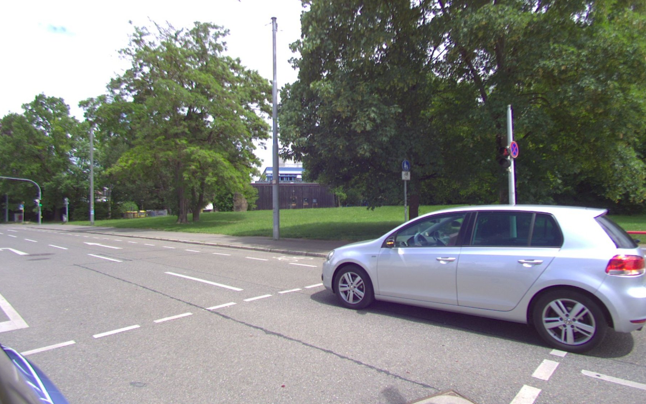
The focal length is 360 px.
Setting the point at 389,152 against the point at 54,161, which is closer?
the point at 389,152

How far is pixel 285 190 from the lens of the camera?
5687 centimetres

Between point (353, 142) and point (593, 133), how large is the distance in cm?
859

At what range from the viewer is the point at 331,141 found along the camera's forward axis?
39.7 feet

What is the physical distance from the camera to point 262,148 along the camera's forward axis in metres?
32.0

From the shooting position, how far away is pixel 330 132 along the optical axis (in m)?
12.7

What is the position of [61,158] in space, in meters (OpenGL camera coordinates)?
(-38.40, 6.27, -52.11)

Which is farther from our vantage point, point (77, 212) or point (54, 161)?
point (77, 212)

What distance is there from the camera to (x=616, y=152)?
12.4m

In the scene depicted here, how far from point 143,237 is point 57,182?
140 feet

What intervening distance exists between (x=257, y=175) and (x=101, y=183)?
32.6 m

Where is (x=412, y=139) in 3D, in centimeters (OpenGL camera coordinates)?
(339, 230, -1353)

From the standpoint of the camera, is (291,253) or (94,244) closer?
(291,253)

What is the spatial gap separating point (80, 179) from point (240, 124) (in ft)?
133

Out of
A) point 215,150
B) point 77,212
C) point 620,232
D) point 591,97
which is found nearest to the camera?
point 620,232

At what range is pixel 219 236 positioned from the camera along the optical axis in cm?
1946

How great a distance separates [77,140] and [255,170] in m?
42.1

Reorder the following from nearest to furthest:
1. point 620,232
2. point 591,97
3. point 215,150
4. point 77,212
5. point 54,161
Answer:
1. point 620,232
2. point 591,97
3. point 215,150
4. point 54,161
5. point 77,212

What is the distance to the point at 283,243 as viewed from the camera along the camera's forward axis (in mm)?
14442

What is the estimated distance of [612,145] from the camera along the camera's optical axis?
1256 cm

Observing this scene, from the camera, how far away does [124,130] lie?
87.8 ft

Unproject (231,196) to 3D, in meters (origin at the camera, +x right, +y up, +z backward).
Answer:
(-12.54, 0.73, -48.91)

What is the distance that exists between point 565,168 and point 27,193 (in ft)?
218
